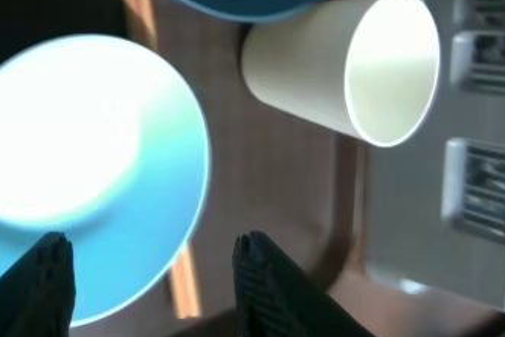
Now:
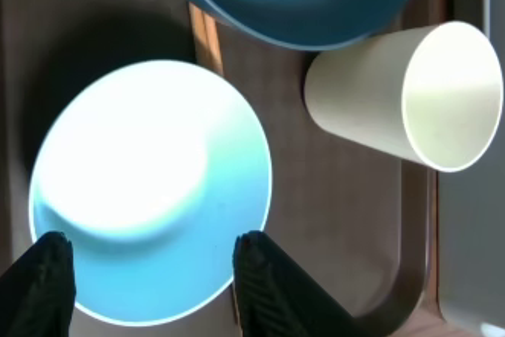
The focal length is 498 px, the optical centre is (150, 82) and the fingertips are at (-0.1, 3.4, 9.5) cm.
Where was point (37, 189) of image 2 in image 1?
out of view
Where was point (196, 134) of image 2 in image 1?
[126, 115]
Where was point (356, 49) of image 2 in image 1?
[296, 19]
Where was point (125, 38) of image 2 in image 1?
[47, 7]
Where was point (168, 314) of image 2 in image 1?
[101, 310]
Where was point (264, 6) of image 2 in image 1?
out of view
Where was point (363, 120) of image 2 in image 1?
[304, 94]
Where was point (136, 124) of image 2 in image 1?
[60, 104]
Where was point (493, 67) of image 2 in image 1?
[433, 39]
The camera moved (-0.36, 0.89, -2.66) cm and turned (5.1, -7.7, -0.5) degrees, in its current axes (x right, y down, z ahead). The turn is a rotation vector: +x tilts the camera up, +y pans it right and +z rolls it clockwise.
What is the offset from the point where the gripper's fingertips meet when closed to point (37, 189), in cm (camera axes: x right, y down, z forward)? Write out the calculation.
Match in image 1: out of view, so can't triangulate
Depth by eye ≈ 21.9 cm
Right of the camera = (x - centre x) · depth / focal length = (37 - 150) · 21.9 / 498 = -5.0 cm
Down from the camera = (y - centre y) · depth / focal length = (189 - 82) · 21.9 / 498 = 4.7 cm
From the fingertips = (right, down, depth) - fingertips = (-5.0, 4.7, 21.9) - (-0.1, 3.4, 9.5) = (-4.9, 1.3, 12.4) cm
Between the fingers? no
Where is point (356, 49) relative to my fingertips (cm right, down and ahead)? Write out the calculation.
Match in image 1: (296, 19)
Lens distortion: small
Without the rotation = (296, 19) rotated by (-5.1, 7.7, 0.5) degrees = (371, 63)
Disparity in x = 371 - 356 = 15 px
Pixels from centre = 371 - 150 = 221 px
Depth = (focal length · move right - pixels from centre · move ahead) / disparity = (498 · (-0.36) - 221 · (-2.66)) / 15 = (-179.28 - (-587.86)) / 15 = 408.58 / 15 = 27.2 cm
Right of the camera = (x - centre x) · depth / focal length = (356 - 150) · 27.2 / 498 = 11.3 cm
Down from the camera = (y - centre y) · depth / focal length = (49 - 82) · 27.2 / 498 = -1.8 cm
From the fingertips = (right, down, depth) - fingertips = (11.3, -1.8, 27.2) - (-0.1, 3.4, 9.5) = (11.4, -5.2, 17.7) cm
Between the fingers? no
